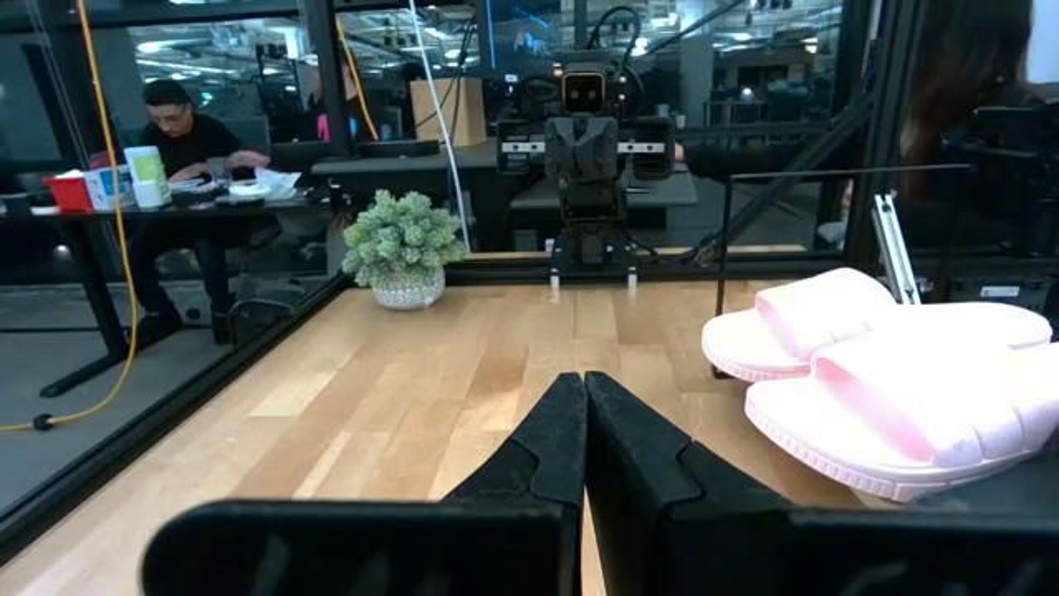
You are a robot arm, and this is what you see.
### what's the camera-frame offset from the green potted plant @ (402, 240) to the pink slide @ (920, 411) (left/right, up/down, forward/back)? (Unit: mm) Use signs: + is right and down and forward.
(+349, +128, -366)

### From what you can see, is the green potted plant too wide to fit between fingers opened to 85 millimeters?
Yes.

